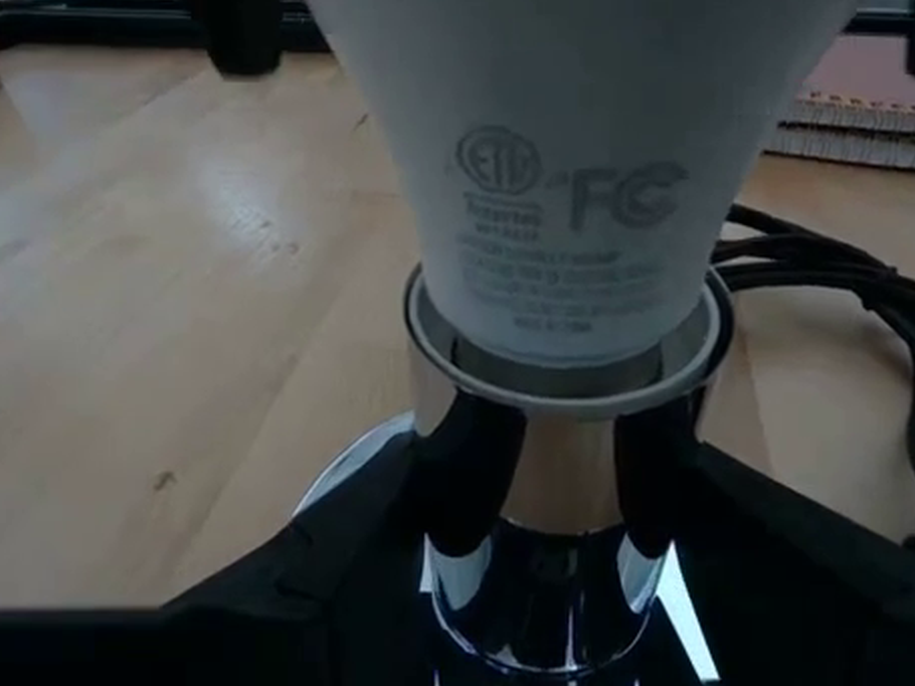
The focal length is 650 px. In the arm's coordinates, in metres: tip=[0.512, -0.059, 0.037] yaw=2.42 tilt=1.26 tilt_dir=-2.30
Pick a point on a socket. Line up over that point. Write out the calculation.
Socket: pixel (556, 570)
Where the gripper would land: (531, 594)
Error right in the image ≈ -0.001 m
Error up in the image ≈ -0.021 m, after correcting for the viewing angle (in raw pixels, the point is above the landing spot)
Image right, in the arm's axes = (cos(yaw), sin(yaw)) = (cos(2.42), sin(2.42)) = (-0.751, 0.661)
Image up, in the arm's axes = (-sin(yaw), cos(yaw)) = (-0.661, -0.751)
Move = error right × image right + error up × image up = -0.001 × (-0.751, 0.661) + (-0.021) × (-0.661, -0.751) = (0.015, 0.015) m
New position = tip + move = (0.512, -0.059) + (0.015, 0.015) = (0.527, -0.044) m
Length of the move = √(0.015² + 0.015²) = 0.021 m
Lined up to begin with (within 0.02 m)? 0.021 ≥ 0.02, so no
